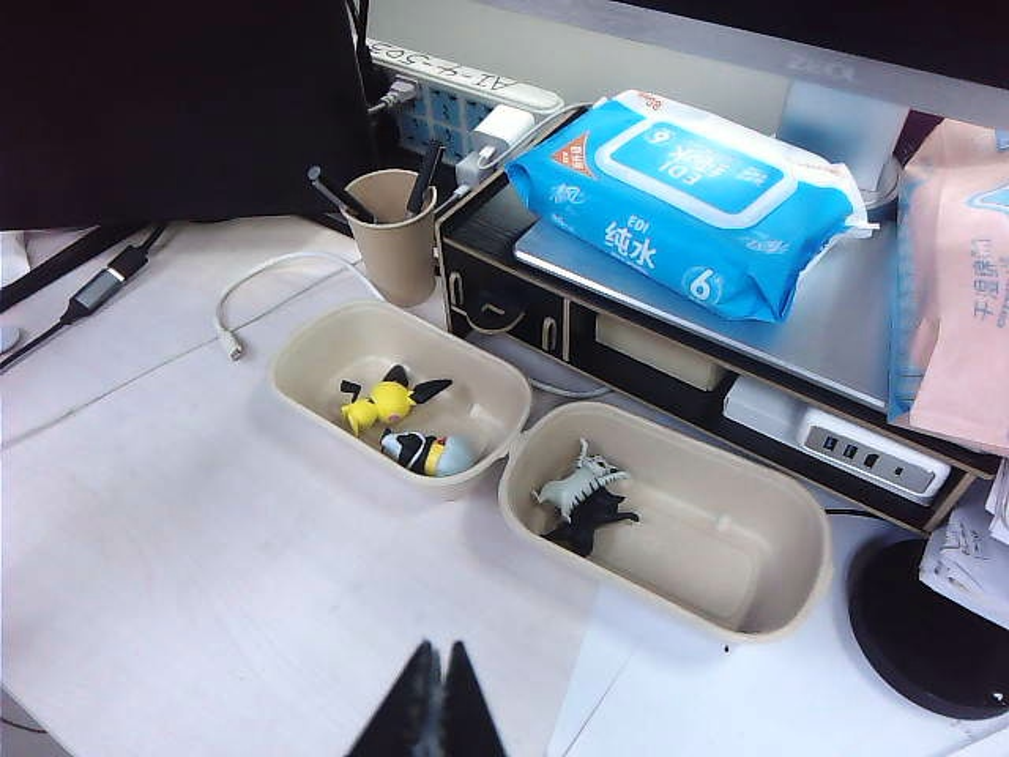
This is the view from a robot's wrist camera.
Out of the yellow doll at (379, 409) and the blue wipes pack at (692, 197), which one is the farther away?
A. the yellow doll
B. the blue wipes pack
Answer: A.
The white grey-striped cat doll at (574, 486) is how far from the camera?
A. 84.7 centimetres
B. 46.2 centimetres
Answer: B.
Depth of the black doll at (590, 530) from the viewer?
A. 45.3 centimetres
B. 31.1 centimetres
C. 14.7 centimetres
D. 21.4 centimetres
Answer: A.
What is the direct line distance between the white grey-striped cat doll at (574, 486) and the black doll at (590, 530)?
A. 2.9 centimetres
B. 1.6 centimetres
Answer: A.
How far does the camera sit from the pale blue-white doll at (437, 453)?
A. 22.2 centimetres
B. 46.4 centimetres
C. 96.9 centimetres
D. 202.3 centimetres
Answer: B.
